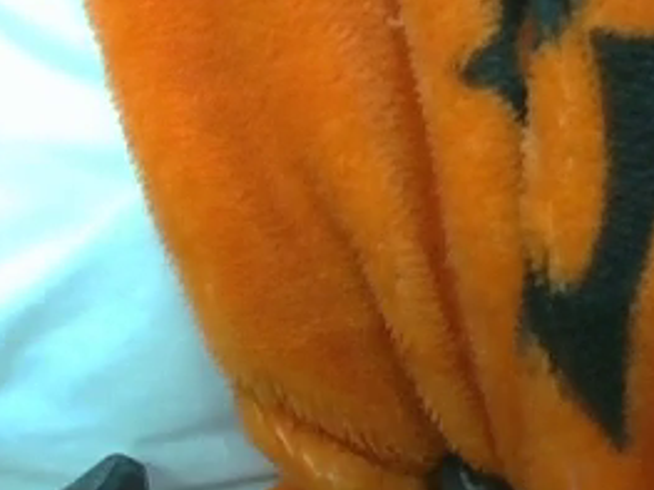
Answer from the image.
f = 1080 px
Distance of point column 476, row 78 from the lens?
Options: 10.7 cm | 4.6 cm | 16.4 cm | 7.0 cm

10.7 cm

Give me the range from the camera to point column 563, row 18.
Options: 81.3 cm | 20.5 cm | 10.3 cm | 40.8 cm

10.3 cm

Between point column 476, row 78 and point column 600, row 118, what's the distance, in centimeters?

1.3 cm.

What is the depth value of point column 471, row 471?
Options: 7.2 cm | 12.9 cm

12.9 cm

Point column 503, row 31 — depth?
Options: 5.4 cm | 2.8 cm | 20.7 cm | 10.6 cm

10.6 cm

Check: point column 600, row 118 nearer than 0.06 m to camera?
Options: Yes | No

No

